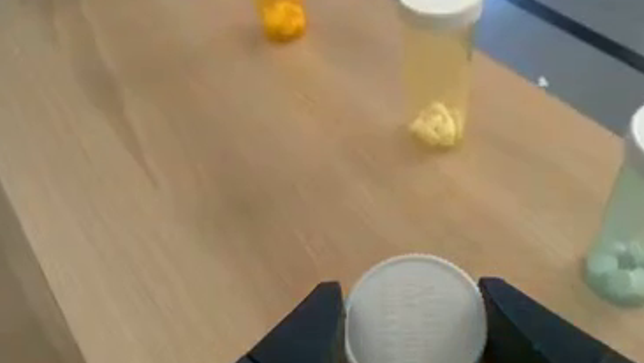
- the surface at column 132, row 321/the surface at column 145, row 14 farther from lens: surface at column 145, row 14
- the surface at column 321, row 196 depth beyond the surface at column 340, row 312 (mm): 118
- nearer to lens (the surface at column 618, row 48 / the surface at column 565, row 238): surface at column 565, row 238
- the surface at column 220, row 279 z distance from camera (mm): 191
